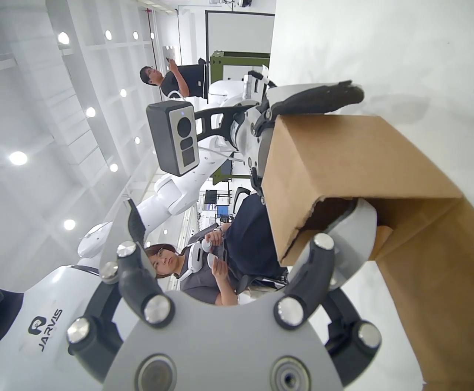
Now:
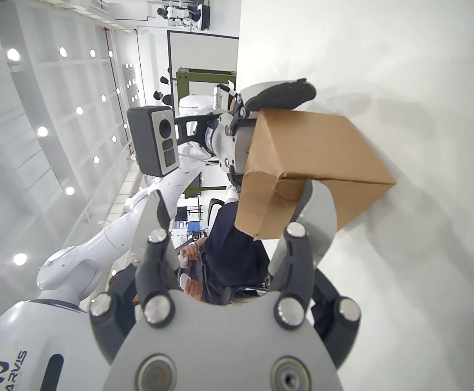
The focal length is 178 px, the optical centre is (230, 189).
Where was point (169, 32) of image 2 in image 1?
[207, 12]
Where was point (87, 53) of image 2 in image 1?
[130, 35]
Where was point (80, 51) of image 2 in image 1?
[124, 34]
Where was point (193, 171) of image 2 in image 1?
[218, 162]
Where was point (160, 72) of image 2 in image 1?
[199, 54]
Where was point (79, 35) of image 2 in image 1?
[123, 17]
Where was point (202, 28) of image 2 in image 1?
[243, 4]
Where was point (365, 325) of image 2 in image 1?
hidden
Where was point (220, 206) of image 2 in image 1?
[245, 196]
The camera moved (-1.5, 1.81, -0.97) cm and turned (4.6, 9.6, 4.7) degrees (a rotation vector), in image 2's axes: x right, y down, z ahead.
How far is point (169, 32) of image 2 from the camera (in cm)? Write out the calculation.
Match in image 1: (207, 12)
Lens distortion: too large to triangulate
Depth ≈ 124.7 cm
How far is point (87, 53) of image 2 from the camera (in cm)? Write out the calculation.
Match in image 1: (130, 35)
Lens distortion: too large to triangulate
Depth ≈ 486.5 cm
